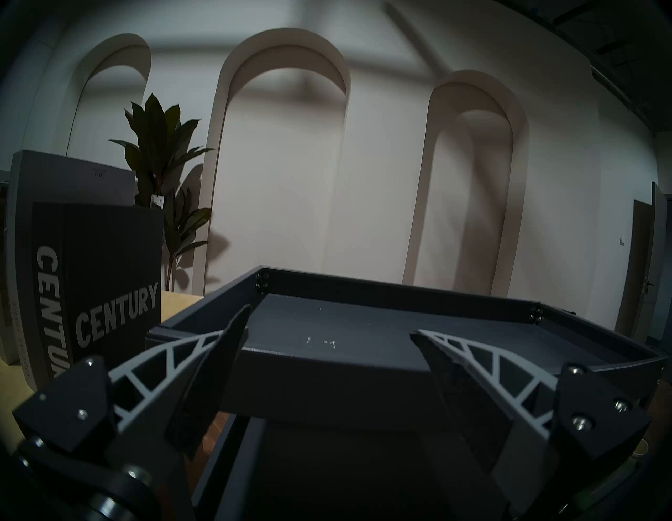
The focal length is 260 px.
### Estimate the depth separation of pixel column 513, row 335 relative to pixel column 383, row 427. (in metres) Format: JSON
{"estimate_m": 0.29}

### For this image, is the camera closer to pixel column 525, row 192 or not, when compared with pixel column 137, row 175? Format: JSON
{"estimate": false}

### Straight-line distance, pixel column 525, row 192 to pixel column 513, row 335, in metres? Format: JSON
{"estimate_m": 1.58}

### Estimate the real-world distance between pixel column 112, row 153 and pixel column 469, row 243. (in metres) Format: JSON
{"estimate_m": 2.63}

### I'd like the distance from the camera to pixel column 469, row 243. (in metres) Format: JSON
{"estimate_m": 1.80}

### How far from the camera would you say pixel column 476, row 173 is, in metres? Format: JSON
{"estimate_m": 1.74}

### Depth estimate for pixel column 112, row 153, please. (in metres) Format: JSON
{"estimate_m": 1.52}

